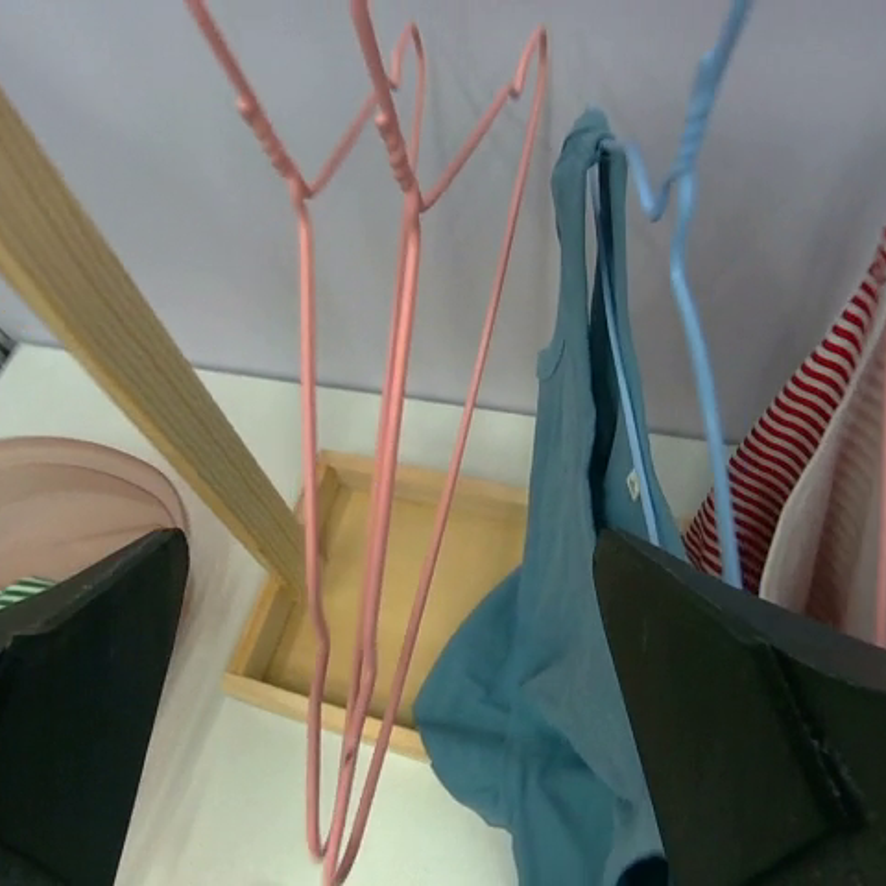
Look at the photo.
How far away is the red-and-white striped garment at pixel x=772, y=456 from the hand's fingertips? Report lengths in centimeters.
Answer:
34.5
